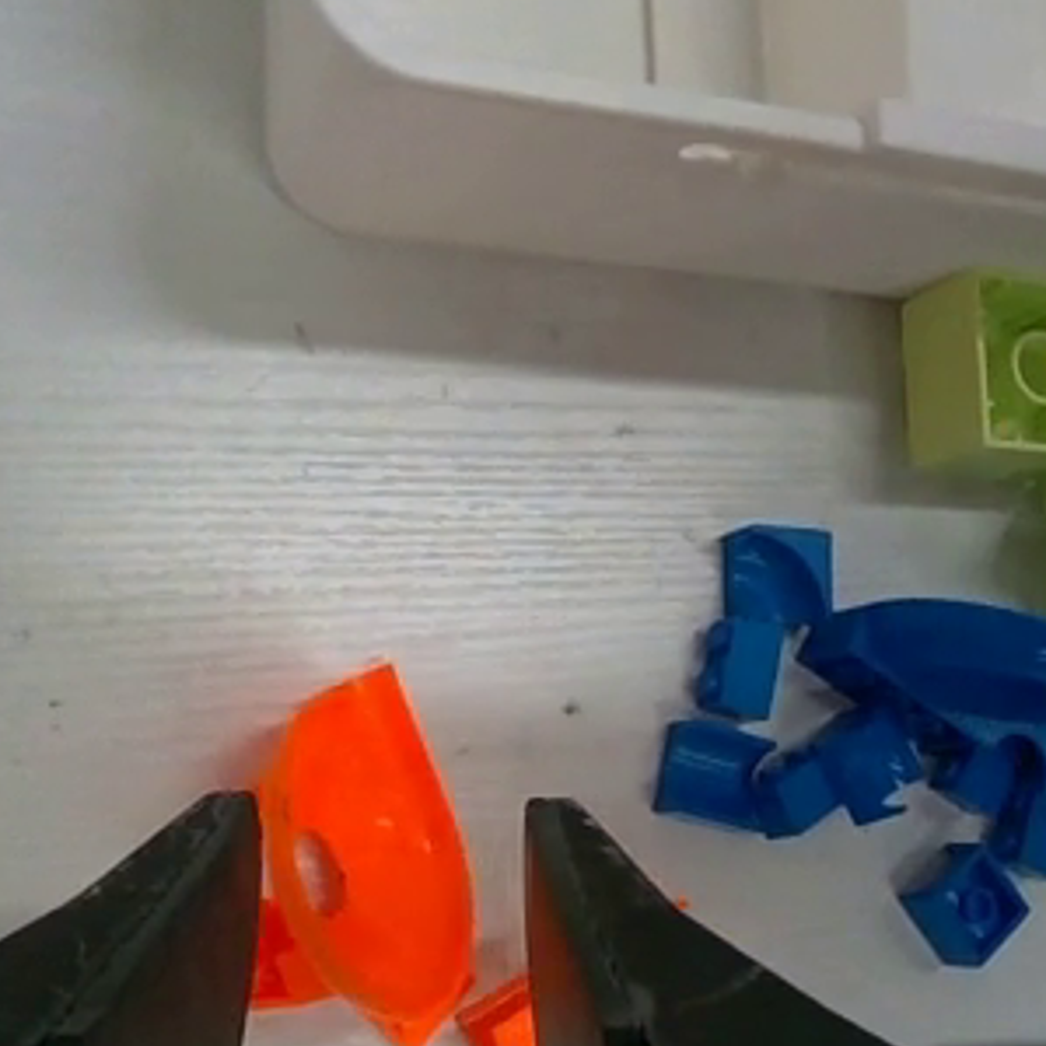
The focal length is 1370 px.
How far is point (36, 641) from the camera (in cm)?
19.6
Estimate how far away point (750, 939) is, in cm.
23.1
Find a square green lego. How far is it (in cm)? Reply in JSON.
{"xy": [1009, 358], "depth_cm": 23.5}
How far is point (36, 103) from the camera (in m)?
0.20
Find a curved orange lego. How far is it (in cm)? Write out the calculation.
Pixel: (358, 823)
Endpoints: (306, 704), (430, 1035)
Size in pixels = √((430 - 306)² + (1035 - 704)²) = 353 px
Actual size ≈ 5.3 cm
Distance = focal length · actual size / size in pixels = 1370 · 5.3 / 353 = 20.6 cm
